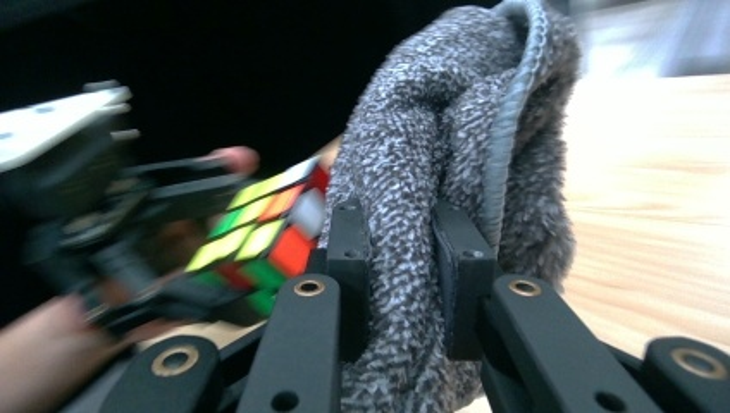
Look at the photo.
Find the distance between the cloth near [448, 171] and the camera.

The estimated depth of the cloth near [448, 171] from the camera is 10 cm.

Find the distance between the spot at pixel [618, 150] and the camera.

The estimated depth of the spot at pixel [618, 150] from the camera is 37 cm.

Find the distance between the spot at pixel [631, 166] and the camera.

The estimated depth of the spot at pixel [631, 166] from the camera is 34 cm.

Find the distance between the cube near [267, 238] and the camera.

The estimated depth of the cube near [267, 238] from the camera is 15 cm.

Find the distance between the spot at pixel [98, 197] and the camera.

The estimated depth of the spot at pixel [98, 197] from the camera is 18 cm.

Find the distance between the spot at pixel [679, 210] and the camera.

The estimated depth of the spot at pixel [679, 210] from the camera is 29 cm.

